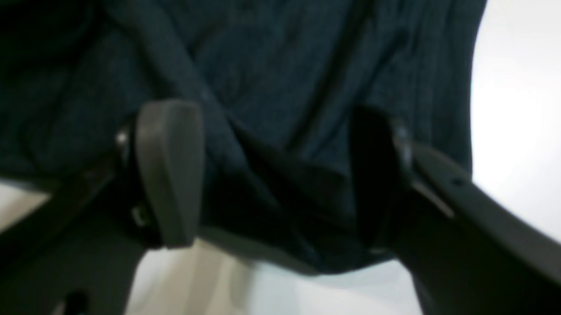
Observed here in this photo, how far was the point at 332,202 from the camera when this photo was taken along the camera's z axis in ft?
0.406

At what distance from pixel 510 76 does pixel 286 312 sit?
0.150 meters

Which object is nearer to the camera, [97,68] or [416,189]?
[416,189]

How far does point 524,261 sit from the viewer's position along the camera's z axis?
54mm

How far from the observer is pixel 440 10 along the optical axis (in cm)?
16.2

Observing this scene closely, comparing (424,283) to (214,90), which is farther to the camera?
(214,90)

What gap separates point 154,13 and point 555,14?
0.637ft

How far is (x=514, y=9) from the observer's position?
0.567ft

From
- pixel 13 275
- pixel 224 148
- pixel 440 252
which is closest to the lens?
pixel 13 275

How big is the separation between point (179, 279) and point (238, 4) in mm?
119

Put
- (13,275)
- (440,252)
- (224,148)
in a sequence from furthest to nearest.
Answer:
1. (224,148)
2. (440,252)
3. (13,275)

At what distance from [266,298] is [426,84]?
114 mm

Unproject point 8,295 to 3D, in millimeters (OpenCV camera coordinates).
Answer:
(-40, 20, 50)

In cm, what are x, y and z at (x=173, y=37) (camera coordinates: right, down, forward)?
(-4.1, -4.6, 13.2)

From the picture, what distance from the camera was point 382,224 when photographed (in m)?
0.088

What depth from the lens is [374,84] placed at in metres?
0.152

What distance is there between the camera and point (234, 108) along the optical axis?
0.458ft

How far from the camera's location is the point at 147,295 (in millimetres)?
132

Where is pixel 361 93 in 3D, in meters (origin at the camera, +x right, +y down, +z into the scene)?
(0.035, -0.028, 0.149)

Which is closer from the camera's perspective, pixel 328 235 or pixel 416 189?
pixel 416 189

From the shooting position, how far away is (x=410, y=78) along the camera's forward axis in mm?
154

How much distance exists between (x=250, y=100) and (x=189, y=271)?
0.073 metres

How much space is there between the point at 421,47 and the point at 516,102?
5.4 centimetres
